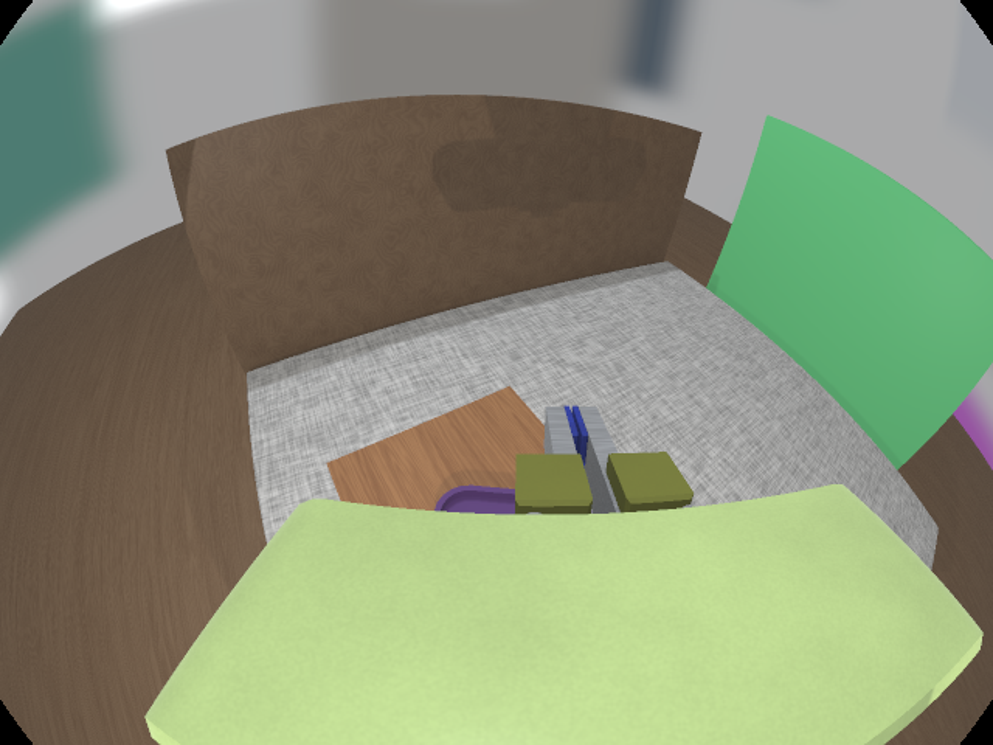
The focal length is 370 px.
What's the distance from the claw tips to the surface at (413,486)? About 0.328 meters from the surface at (413,486).
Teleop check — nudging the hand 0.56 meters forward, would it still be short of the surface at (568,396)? no
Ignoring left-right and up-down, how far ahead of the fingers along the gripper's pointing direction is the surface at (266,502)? Something like 0.163 meters.
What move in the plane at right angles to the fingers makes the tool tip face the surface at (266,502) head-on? Move the gripper 0.327 meters to the left and 0.204 meters down.
